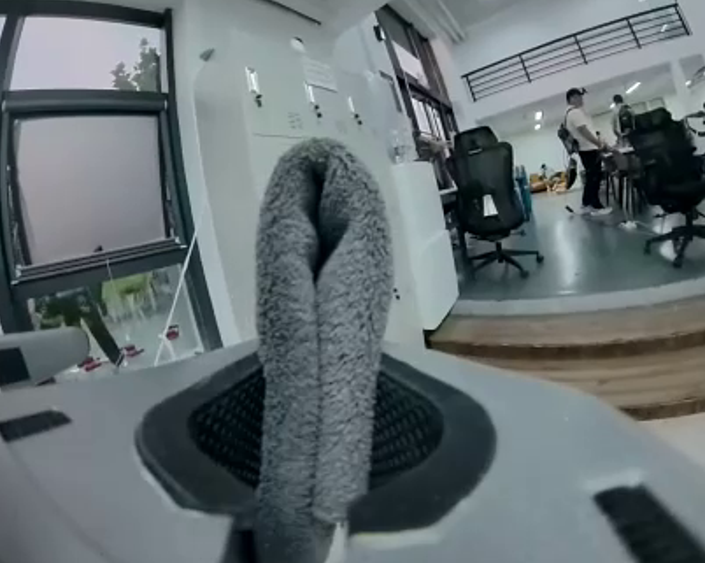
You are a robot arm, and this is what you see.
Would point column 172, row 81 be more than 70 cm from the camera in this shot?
yes

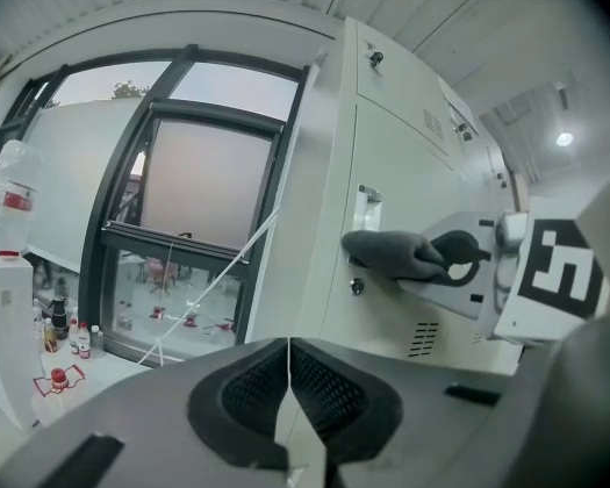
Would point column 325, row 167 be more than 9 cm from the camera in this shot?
yes

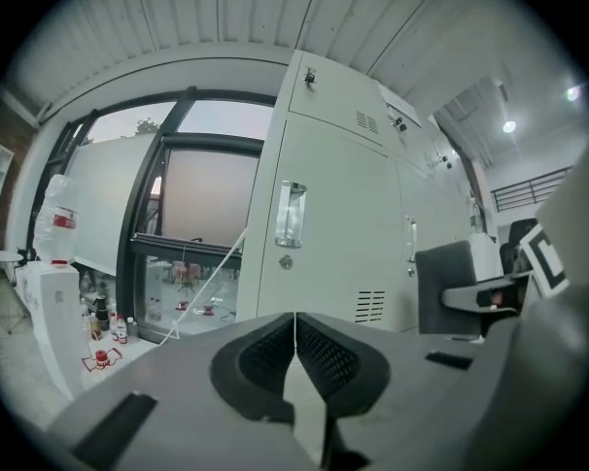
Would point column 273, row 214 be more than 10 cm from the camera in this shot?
yes

